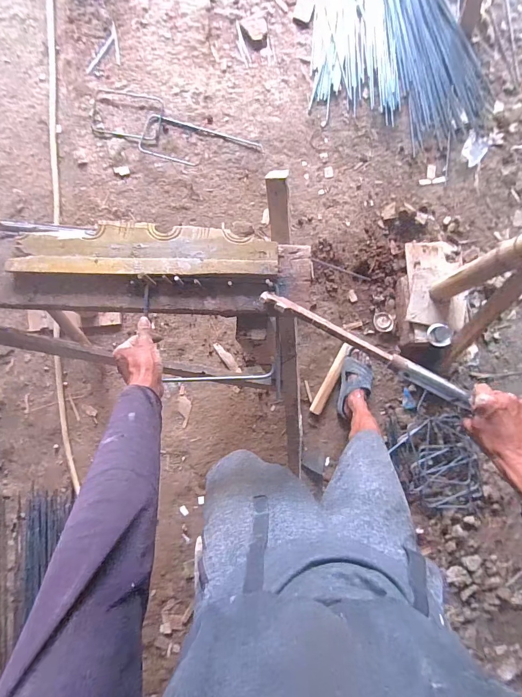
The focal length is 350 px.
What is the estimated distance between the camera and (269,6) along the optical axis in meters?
1.483

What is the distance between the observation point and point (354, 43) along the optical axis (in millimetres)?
1464

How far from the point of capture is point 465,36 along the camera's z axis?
148.3 cm

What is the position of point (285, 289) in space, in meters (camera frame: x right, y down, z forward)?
(0.041, -0.099, 0.591)

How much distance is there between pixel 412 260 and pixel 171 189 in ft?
3.164

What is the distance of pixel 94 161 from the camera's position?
1.422m

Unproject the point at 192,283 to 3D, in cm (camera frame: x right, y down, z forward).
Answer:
(-11.4, -10.7, 58.2)

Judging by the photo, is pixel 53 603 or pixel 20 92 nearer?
pixel 53 603

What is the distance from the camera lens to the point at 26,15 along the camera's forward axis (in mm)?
1401

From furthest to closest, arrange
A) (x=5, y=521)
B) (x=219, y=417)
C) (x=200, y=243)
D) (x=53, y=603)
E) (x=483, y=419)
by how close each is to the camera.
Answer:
(x=5, y=521) → (x=219, y=417) → (x=200, y=243) → (x=483, y=419) → (x=53, y=603)

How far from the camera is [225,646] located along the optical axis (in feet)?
0.989

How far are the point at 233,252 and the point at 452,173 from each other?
1.332m

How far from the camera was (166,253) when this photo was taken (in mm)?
587

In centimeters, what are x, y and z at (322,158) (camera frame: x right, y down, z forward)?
(25.0, -76.9, 142.5)

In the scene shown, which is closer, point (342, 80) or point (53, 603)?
point (53, 603)

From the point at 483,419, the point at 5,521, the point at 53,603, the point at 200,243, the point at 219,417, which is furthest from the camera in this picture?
the point at 5,521

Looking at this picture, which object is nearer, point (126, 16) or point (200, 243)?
point (200, 243)

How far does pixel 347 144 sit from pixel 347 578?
1530 mm

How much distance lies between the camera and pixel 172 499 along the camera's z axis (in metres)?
1.413

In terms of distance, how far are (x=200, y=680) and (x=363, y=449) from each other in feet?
1.953

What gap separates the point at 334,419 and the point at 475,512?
0.675 meters

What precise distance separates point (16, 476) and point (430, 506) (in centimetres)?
173.4

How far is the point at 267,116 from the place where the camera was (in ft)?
4.641
